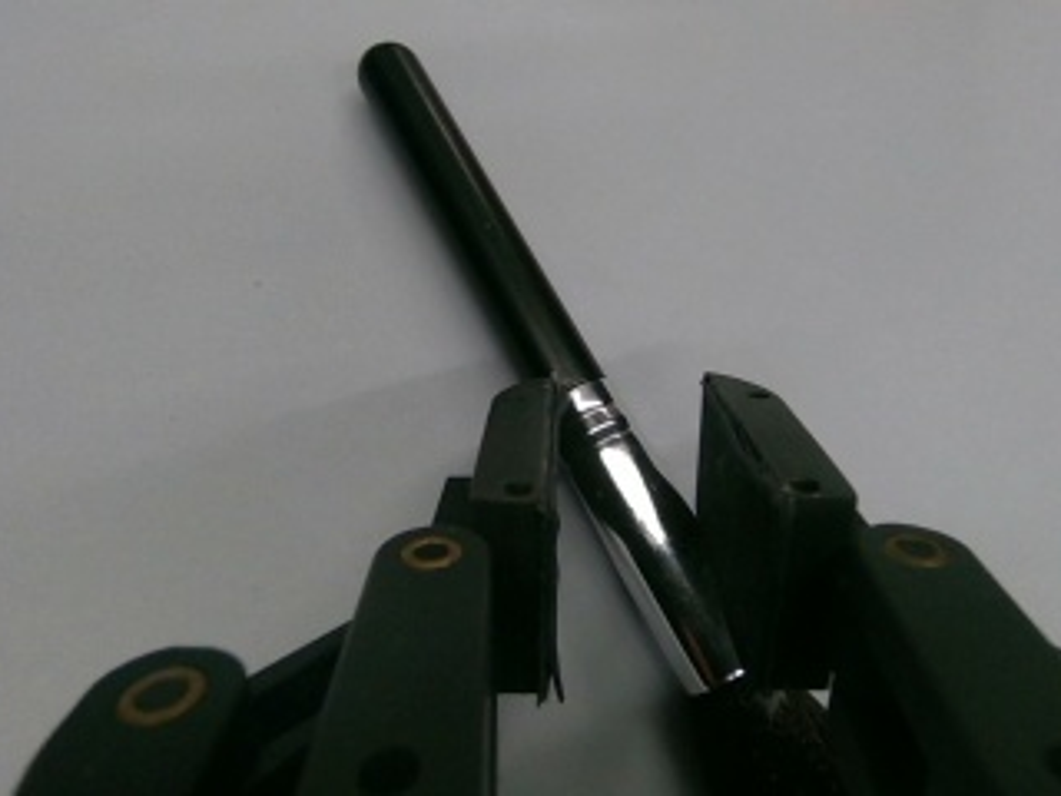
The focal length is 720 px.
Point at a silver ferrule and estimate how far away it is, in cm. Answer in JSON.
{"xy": [648, 532], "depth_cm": 8.9}
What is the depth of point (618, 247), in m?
0.13
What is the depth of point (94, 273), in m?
0.11
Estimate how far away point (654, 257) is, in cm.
13.1
